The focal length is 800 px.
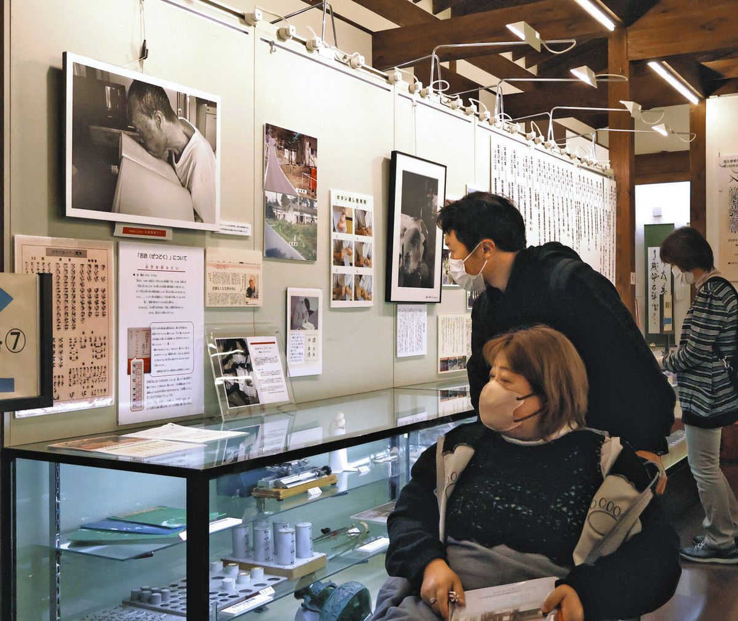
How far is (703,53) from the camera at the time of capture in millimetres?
5898

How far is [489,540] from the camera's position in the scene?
5.56 ft

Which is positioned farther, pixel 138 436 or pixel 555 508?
pixel 138 436

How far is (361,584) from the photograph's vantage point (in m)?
2.41

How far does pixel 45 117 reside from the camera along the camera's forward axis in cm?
220

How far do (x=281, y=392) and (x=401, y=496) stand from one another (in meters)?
1.19

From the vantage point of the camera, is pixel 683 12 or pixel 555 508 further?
pixel 683 12

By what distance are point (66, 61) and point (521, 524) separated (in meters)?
1.70

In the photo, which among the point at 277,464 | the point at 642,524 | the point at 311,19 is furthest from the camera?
the point at 311,19

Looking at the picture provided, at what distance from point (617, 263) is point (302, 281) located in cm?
384

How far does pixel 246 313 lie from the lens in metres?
2.90

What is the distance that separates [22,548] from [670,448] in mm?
4026

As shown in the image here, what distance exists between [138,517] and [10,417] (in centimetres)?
44

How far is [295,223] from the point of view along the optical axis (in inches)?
123

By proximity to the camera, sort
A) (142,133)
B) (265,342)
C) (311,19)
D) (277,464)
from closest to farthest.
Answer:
(277,464) → (142,133) → (265,342) → (311,19)

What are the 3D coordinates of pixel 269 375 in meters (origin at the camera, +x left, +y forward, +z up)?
(0.36, 2.92, -0.24)

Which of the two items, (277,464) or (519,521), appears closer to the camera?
(519,521)

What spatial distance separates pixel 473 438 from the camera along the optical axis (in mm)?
1799

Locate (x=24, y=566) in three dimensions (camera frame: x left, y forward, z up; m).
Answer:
(0.91, 2.12, -0.68)

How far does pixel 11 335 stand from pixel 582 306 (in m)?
1.28

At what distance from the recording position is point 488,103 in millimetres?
8148

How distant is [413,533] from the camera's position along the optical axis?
1.73 metres

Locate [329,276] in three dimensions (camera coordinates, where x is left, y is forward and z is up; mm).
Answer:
(163, 3332, 141)
